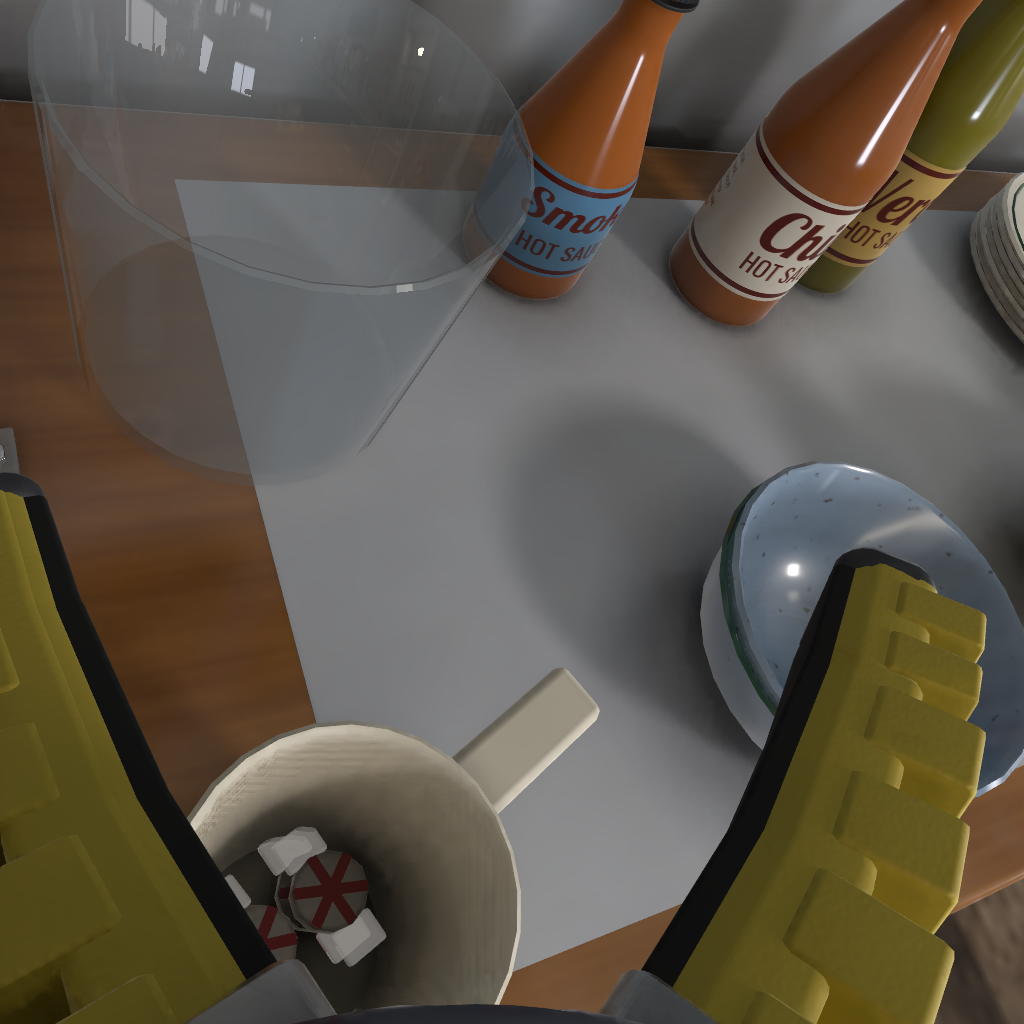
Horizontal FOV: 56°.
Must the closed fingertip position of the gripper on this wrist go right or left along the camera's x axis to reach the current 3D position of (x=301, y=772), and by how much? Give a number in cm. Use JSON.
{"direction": "left", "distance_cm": 4.6}

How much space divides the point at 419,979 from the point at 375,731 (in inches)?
2.87

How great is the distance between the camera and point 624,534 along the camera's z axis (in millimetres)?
397

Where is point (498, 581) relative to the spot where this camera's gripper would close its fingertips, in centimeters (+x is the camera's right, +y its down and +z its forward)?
(0.2, 1.5, 24.1)

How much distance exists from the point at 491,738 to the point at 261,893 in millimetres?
93

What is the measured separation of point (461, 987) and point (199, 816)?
0.246ft

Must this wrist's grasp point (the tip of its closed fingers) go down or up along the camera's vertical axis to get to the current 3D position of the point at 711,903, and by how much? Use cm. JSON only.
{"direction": "down", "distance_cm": 2.2}

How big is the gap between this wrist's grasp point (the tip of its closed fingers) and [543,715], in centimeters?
13.8

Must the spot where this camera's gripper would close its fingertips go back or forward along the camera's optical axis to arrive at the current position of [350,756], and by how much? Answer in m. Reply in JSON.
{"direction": "forward", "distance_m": 0.117}

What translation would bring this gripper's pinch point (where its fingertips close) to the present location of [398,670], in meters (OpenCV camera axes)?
(-0.032, 0.043, 0.209)

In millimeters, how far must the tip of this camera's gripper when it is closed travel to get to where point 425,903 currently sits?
168

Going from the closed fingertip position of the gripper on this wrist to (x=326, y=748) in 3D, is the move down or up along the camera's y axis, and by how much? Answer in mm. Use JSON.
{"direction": "down", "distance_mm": 46}

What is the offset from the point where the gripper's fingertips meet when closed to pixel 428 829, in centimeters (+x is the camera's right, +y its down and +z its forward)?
(-1.5, 7.2, 13.0)

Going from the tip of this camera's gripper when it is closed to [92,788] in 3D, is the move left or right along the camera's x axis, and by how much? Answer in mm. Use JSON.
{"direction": "left", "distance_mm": 28}

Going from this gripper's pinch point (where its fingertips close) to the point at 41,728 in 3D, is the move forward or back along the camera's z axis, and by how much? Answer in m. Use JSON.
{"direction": "back", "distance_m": 0.037}

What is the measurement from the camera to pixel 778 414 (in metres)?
0.47

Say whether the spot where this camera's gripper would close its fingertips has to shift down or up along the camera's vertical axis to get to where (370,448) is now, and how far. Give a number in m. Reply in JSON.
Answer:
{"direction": "up", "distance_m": 0.037}

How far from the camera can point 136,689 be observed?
296 millimetres

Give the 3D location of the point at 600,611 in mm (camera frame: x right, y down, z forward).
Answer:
(35, 39, 374)

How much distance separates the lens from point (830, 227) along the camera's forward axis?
431 millimetres
